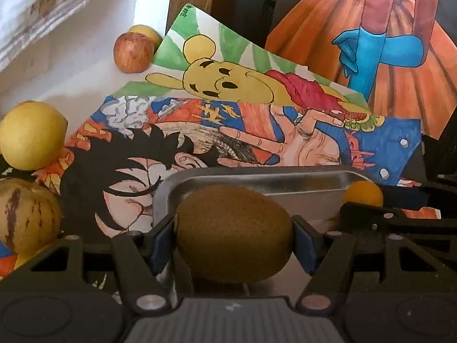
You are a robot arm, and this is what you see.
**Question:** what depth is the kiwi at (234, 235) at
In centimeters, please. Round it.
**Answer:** 12 cm.

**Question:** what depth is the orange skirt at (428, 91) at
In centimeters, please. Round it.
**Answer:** 64 cm.

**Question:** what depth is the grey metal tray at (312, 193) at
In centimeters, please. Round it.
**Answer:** 24 cm.

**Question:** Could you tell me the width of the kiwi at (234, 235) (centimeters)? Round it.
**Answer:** 6 cm.

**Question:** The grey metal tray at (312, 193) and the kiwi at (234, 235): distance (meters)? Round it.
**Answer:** 0.13 m.

